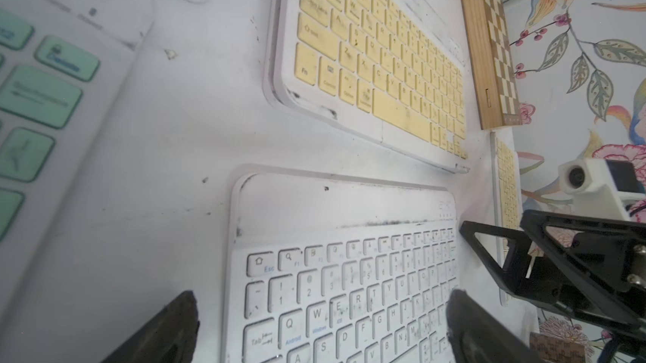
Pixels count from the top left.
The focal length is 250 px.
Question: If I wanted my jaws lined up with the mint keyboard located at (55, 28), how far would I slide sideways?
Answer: left 3.5 inches

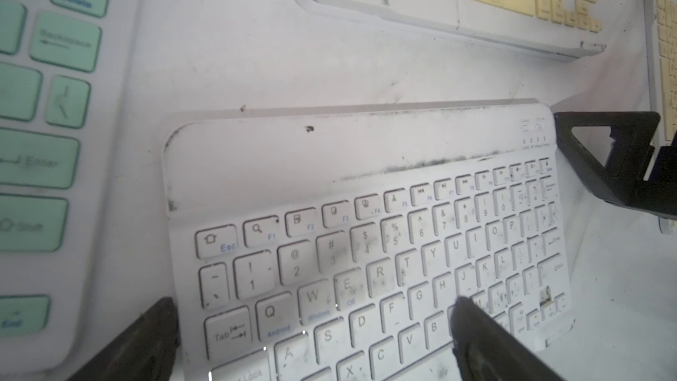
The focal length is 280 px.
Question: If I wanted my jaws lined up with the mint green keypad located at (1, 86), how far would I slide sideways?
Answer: left 3.5 inches

